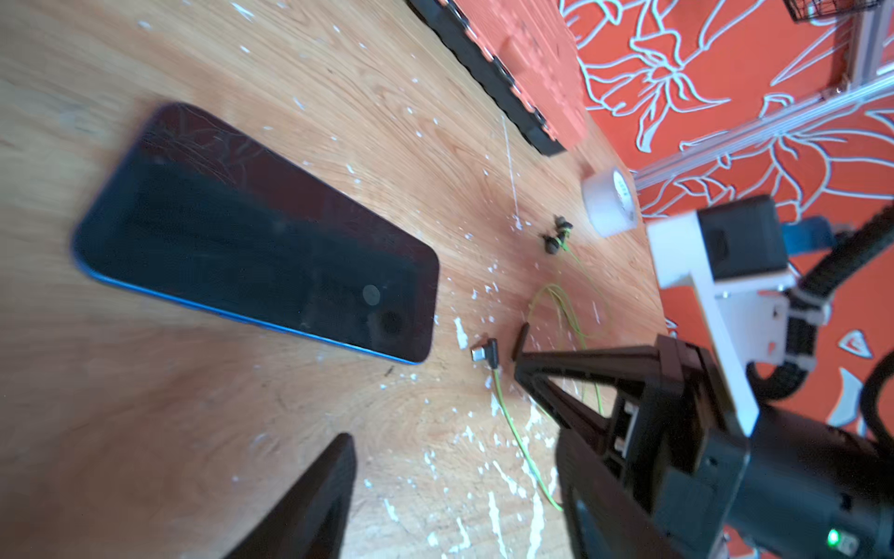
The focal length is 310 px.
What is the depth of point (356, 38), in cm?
20.9
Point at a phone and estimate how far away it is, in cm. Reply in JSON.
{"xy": [212, 228], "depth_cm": 12.2}
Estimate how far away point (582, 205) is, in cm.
44.9
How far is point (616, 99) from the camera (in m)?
0.647
